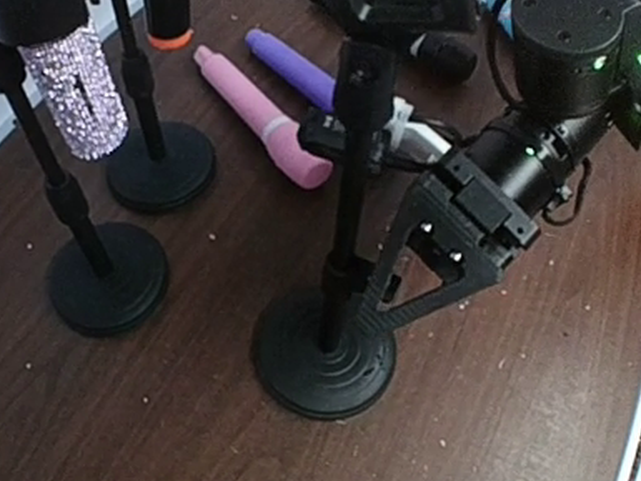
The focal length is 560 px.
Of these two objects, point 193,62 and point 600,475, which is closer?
point 600,475

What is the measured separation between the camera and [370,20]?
0.574 feet

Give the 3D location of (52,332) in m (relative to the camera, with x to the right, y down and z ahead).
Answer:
(-0.231, 0.078, 0.441)

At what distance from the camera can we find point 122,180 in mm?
510

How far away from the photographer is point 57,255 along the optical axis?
470mm

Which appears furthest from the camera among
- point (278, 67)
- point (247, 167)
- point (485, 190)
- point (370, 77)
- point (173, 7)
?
point (278, 67)

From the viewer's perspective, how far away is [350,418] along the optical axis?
1.376ft

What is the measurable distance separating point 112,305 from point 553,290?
392 mm

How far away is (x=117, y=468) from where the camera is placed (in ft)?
1.263

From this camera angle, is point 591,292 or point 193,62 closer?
point 591,292

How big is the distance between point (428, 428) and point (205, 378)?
181 millimetres

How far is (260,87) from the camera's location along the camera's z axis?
608mm

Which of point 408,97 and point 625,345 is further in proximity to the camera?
point 408,97

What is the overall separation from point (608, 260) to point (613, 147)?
163 millimetres

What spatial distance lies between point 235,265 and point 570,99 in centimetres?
31.5

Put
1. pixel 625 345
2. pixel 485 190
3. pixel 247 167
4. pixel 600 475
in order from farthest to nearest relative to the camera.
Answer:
pixel 247 167, pixel 625 345, pixel 600 475, pixel 485 190

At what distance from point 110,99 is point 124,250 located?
0.717 ft

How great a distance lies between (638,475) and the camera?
1.315 feet

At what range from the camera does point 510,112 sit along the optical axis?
1.034ft

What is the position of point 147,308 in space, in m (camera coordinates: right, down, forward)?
(-0.142, 0.056, 0.444)

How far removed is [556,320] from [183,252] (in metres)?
0.341

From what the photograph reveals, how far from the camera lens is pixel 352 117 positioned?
21.1cm

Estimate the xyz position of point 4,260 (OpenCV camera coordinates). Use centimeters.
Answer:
(-30.0, 1.6, 47.6)
